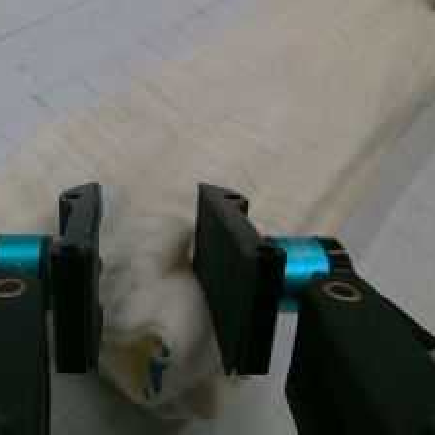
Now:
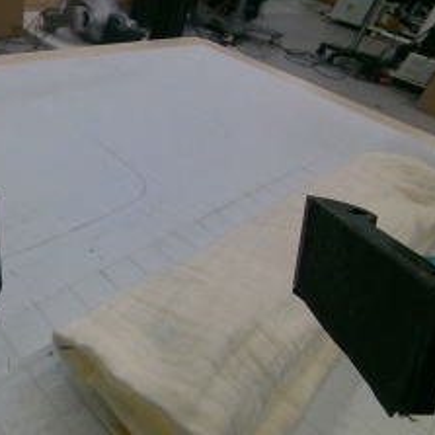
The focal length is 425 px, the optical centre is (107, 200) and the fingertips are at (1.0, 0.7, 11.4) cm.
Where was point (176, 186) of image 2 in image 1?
out of view
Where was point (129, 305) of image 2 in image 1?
[59, 148]
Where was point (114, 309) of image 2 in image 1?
[37, 154]
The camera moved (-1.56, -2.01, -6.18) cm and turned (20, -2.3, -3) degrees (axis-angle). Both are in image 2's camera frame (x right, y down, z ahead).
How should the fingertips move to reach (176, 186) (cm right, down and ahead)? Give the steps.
Match in image 1: out of view, so can't triangulate
Depth ~ 29.0 cm
Right of the camera = (x - centre x) * depth / focal length = (176 - 107) * 29.0 / 425 = 4.7 cm
Down from the camera = (y - centre y) * depth / focal length = (186 - 200) * 29.0 / 425 = -1.0 cm
From the fingertips = (right, down, depth) - fingertips = (4.7, -1.0, 29.0) - (1.0, 0.7, 11.4) = (3.7, -1.7, 17.6) cm
Between the fingers? no
